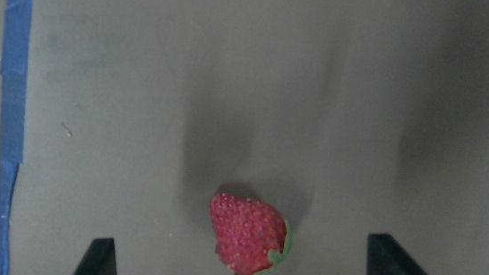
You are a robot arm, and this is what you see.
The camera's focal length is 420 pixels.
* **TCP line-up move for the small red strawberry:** 0.2 inches to the right and 0.2 inches up.
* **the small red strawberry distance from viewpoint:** 6.5 inches.
